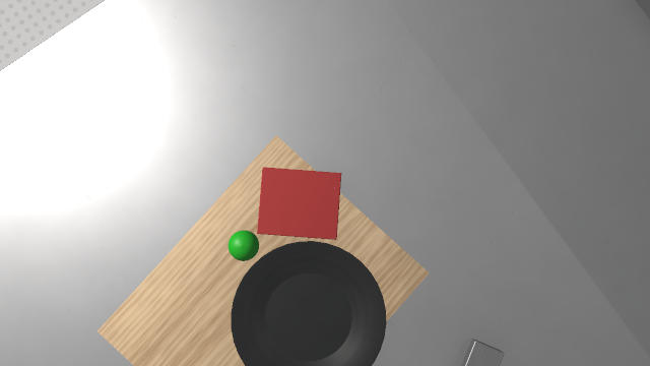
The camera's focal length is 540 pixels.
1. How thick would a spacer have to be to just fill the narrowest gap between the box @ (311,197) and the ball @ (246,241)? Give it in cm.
0.7
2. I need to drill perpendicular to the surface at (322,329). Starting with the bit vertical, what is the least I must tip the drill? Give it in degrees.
0
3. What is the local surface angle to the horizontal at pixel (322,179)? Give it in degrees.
0
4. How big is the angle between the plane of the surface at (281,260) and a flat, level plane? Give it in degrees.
22
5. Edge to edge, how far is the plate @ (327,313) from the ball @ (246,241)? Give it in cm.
0.7
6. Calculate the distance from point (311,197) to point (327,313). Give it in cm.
15.9
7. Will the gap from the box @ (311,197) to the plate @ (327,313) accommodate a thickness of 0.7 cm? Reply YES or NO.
NO
